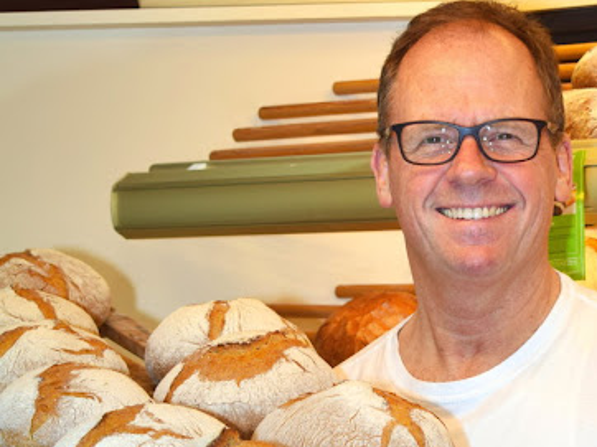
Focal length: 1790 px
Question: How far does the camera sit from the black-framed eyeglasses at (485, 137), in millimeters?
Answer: About 1552 mm.

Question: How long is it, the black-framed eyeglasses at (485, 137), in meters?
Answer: About 0.146 m.

